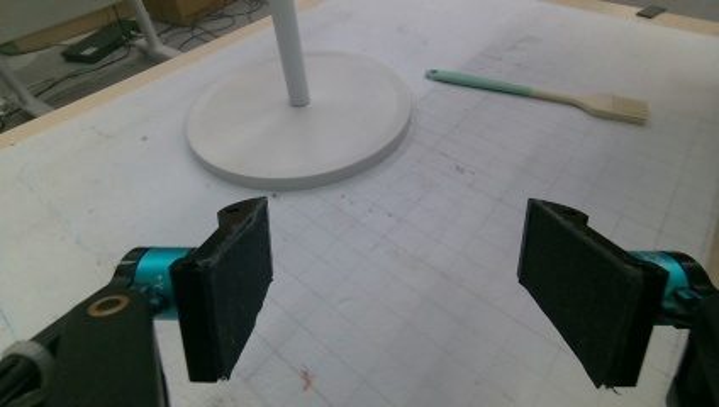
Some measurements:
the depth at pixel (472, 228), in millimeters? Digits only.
251
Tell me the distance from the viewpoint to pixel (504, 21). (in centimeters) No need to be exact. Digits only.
47
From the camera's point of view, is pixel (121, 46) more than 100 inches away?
No.
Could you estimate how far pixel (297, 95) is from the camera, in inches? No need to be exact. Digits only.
13
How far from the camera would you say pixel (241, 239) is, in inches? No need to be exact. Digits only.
3
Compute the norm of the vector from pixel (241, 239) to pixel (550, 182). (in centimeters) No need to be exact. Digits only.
26
